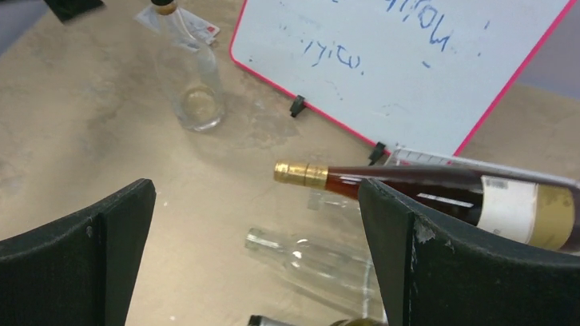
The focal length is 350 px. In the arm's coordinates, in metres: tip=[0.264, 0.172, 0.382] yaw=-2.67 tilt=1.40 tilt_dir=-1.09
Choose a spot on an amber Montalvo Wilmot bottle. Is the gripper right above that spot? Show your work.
Amber Montalvo Wilmot bottle: at (531, 209)
Spot straight below the gripper: (272, 291)
Offset right in the picture ~ 0.260 m
Offset up in the picture ~ 0.052 m
Picture right, in the arm's axes = (cos(yaw), sin(yaw)) = (cos(-2.67), sin(-2.67)) = (-0.891, -0.454)
Picture up, in the arm's axes = (-sin(yaw), cos(yaw)) = (0.454, -0.891)
Move = offset right * picture right + offset up * picture up = 0.260 * (-0.891, -0.454) + 0.052 * (0.454, -0.891) = (-0.208, -0.164) m
New position = tip + move = (0.264, 0.172) + (-0.208, -0.164) = (0.056, 0.008) m
Distance to move = sqrt((-0.208)**2 + (-0.164)**2) = 0.265 m
Lined up (within 0.02 m)? 0.265 >= 0.02, so no
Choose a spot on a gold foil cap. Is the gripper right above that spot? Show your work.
Gold foil cap: at (299, 173)
Spot straight below the gripper: (272, 291)
Offset right in the picture ~ 0.035 m
Offset up in the picture ~ 0.111 m
Picture right, in the arm's axes = (cos(yaw), sin(yaw)) = (cos(-2.67), sin(-2.67)) = (-0.891, -0.454)
Picture up, in the arm's axes = (-sin(yaw), cos(yaw)) = (0.454, -0.891)
Move = offset right * picture right + offset up * picture up = 0.035 * (-0.891, -0.454) + 0.111 * (0.454, -0.891) = (0.019, -0.115) m
New position = tip + move = (0.264, 0.172) + (0.019, -0.115) = (0.283, 0.057) m
Distance to move = sqrt(0.019**2 + (-0.115)**2) = 0.117 m
Lined up (within 0.02 m)? 0.117 >= 0.02, so no
